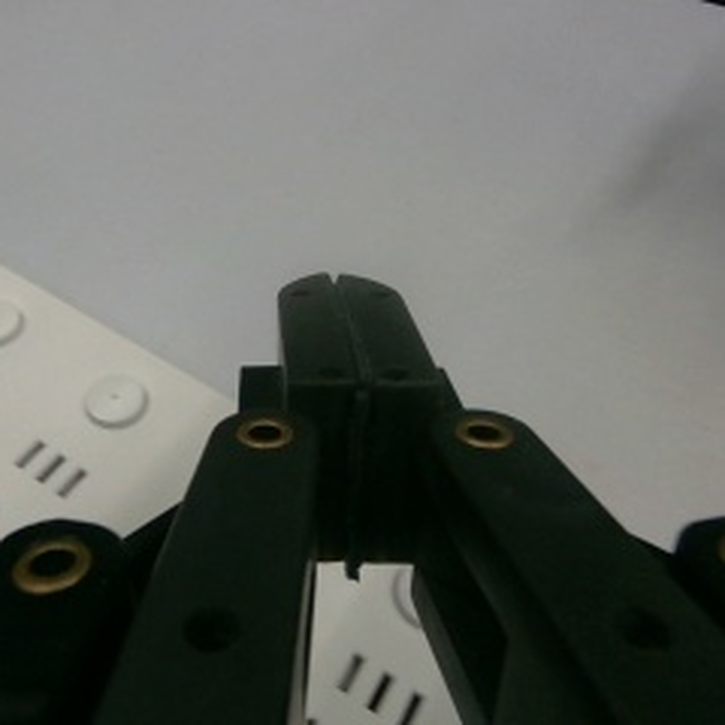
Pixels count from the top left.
- Jaw opening for the round button near <116, 400>?
- Somewhere near 0.015m.
- What's the range from the camera to the round button near <116, 400>?
- The camera is 0.159m from the round button near <116, 400>.
